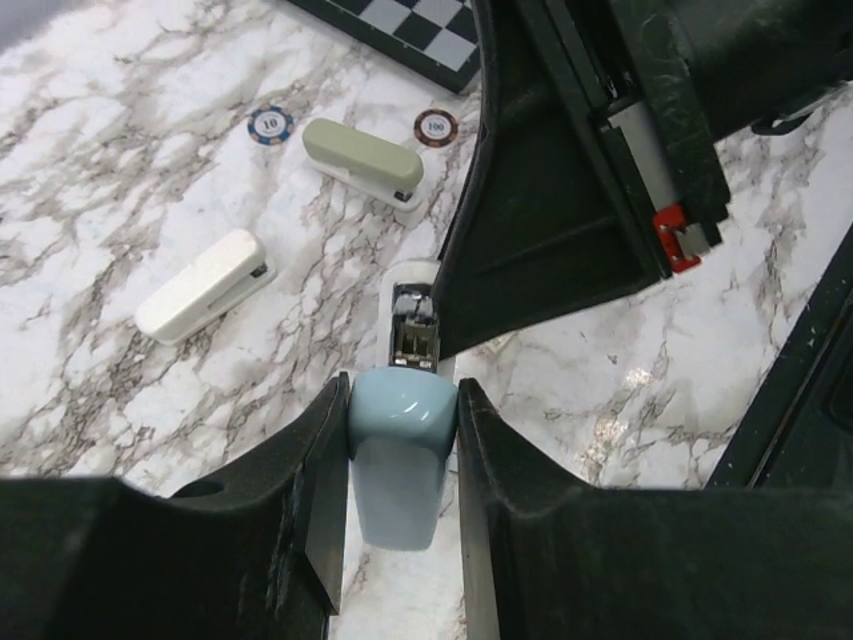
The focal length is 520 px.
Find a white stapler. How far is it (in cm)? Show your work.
Position in the image: (235, 267)
Edges: (146, 334), (262, 247)
Apparent size = sqrt((262 - 146)**2 + (334 - 247)**2) = 145 px
Actual size ~ 10.1 cm
Depth = focal length * actual size / apparent size = 520 * 10.1 / 145 = 36.2 cm
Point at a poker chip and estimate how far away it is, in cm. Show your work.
Position in the image: (436, 127)
Edges: (415, 128), (457, 128)
Apparent size = 457 - 415 = 42 px
Actual size ~ 3.9 cm
Depth = focal length * actual size / apparent size = 520 * 3.9 / 42 = 48.3 cm
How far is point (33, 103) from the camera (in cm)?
45.5
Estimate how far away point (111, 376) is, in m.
0.388
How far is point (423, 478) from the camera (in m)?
0.135
